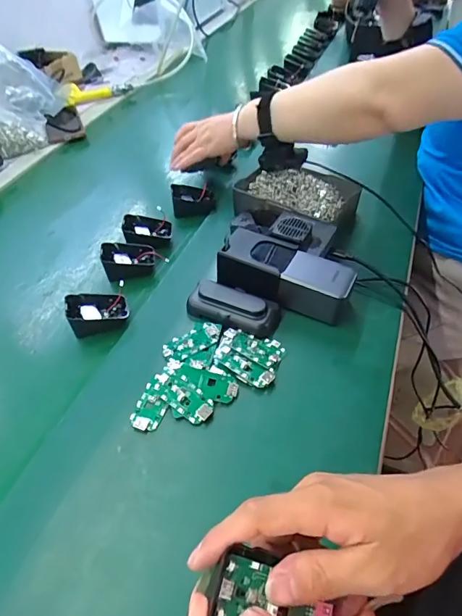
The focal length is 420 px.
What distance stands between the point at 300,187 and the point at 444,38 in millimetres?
242

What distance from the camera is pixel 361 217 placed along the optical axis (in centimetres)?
60.7

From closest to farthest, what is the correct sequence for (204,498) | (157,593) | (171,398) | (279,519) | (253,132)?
(279,519), (157,593), (204,498), (171,398), (253,132)

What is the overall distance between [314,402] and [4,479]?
0.301 metres

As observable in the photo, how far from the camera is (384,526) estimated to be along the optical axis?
22.5 cm

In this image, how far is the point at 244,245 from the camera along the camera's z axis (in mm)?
506

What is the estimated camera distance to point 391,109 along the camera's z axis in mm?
574

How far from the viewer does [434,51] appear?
1.638ft

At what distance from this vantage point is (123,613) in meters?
0.309

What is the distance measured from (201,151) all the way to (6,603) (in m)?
0.581

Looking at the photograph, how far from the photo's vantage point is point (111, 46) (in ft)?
4.416

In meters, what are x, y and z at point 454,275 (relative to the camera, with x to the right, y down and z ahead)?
(0.354, -0.052, 0.672)

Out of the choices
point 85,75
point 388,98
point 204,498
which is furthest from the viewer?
point 85,75

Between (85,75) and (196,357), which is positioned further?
(85,75)

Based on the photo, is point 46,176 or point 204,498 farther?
point 46,176

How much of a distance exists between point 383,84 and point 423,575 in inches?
20.65

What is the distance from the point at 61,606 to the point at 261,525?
19.5 cm

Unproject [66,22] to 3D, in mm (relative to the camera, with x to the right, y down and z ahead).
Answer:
(-471, -814, 1211)

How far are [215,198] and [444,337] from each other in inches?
17.59

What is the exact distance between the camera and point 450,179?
0.662 meters

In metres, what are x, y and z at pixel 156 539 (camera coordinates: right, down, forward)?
(-0.060, 0.187, 0.342)

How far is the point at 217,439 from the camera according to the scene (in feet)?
1.317

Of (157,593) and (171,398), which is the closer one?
(157,593)
